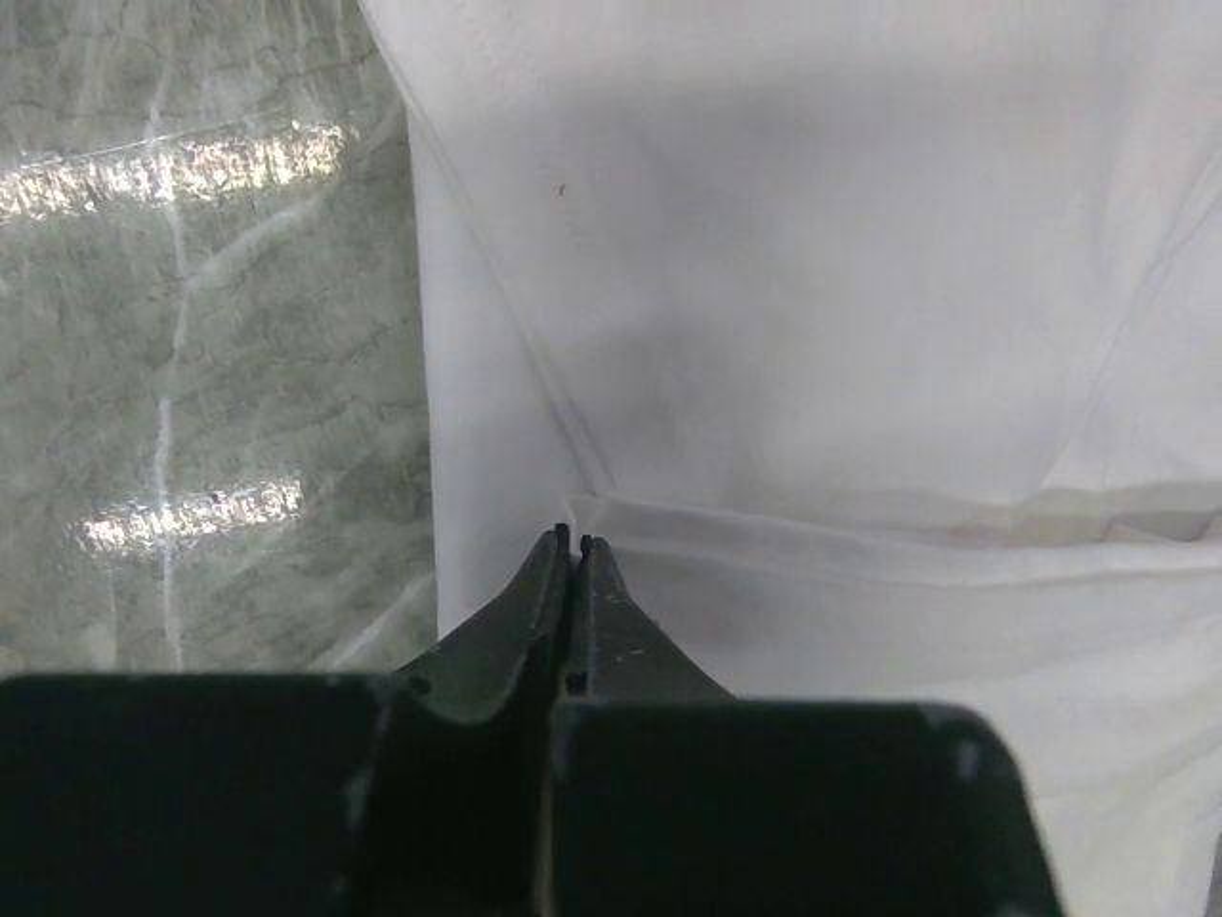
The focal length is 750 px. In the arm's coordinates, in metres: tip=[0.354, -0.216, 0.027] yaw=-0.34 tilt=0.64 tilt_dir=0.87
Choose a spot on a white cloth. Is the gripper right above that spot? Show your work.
White cloth: pixel (833, 291)
Where the gripper would land: (568, 533)
Error right in the picture ≈ 0.053 m
Error up in the picture ≈ 0.051 m
Picture right, in the arm's axes = (cos(yaw), sin(yaw)) = (cos(-0.34), sin(-0.34)) = (0.943, -0.333)
Picture up, in the arm's axes = (-sin(yaw), cos(yaw)) = (0.333, 0.943)
Move = error right × picture right + error up × picture up = 0.053 × (0.943, -0.333) + 0.051 × (0.333, 0.943) = (0.067, 0.030) m
Target = tip + move = (0.354, -0.216) + (0.067, 0.030) = (0.421, -0.186) m
Distance to move = √(0.067² + 0.030²) = 0.073 m
Lined up (within 0.02 m)? 0.073 ≥ 0.02, so no
